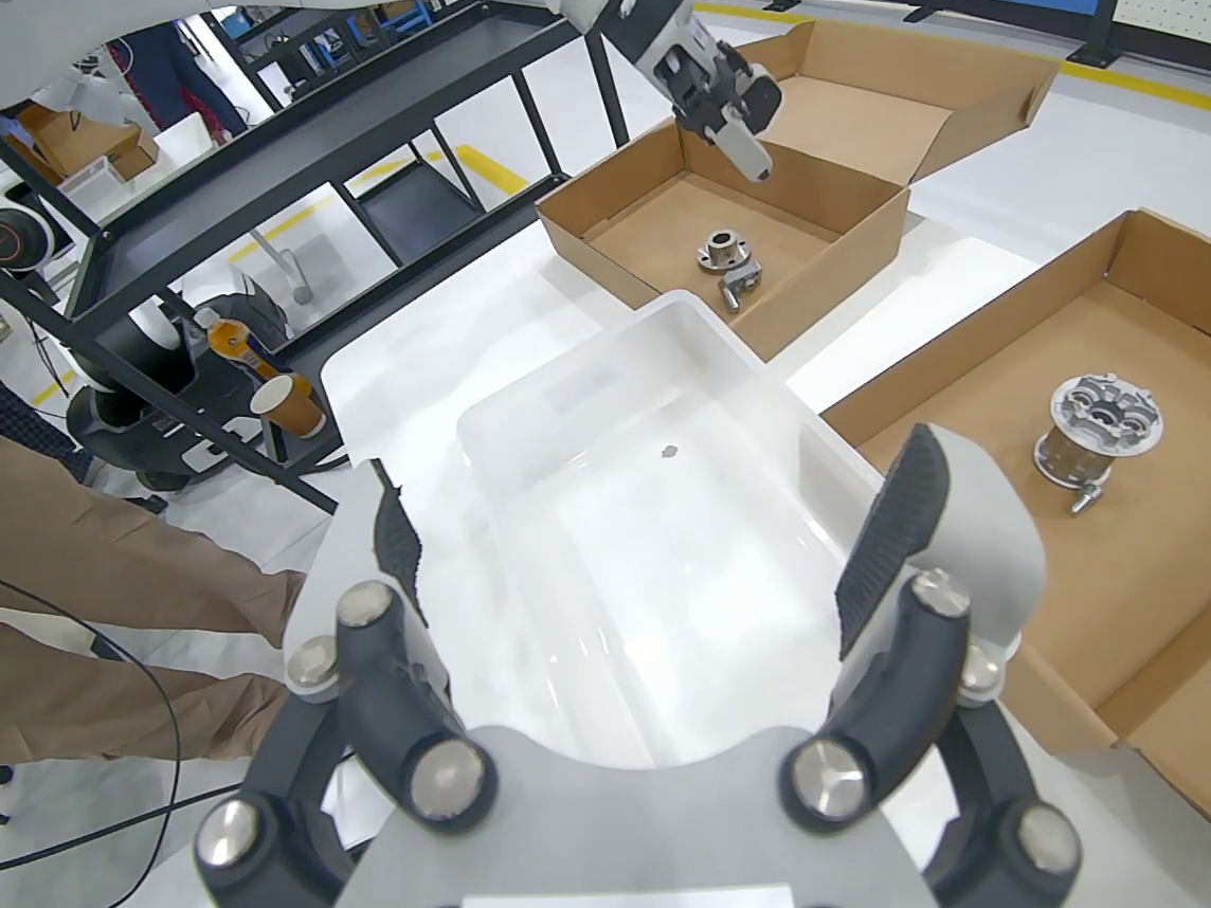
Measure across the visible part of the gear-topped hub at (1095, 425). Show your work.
Real span ≈ 7.6 cm
Edges: (1043, 475), (1138, 386)
Span in pixels = sqrt((1138 - 1043)^2 + (475 - 386)^2) = 130 px
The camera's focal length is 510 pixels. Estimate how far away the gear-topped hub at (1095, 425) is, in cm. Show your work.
Depth = focal length * real span / span in pixels = 510 * 7.6 / 130 = 29.8 cm
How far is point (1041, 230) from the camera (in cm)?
123.5
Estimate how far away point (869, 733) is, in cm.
6.1
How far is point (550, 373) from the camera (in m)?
0.375
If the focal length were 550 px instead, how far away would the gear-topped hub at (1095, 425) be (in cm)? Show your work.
Depth = focal length * real span / span in pixels = 550 * 7.6 / 130 = 32.2 cm
